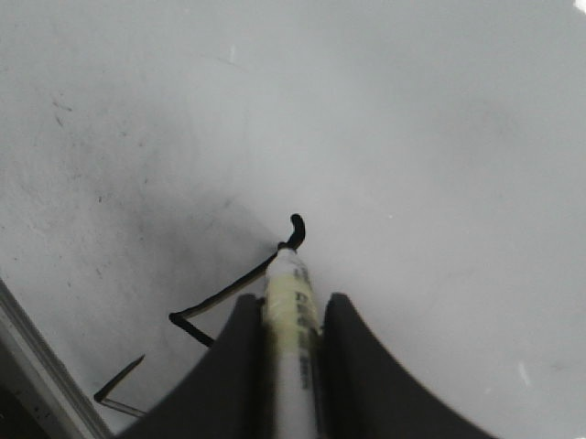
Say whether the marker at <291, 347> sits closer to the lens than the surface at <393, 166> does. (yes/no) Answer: Yes.
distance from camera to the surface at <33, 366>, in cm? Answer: It's 22.1 centimetres away.
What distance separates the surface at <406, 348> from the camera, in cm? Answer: About 17.0 centimetres from the camera.
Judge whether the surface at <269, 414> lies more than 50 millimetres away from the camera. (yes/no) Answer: Yes.
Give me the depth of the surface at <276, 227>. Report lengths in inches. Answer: 7.1 inches from the camera.
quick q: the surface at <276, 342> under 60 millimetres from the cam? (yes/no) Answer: No.
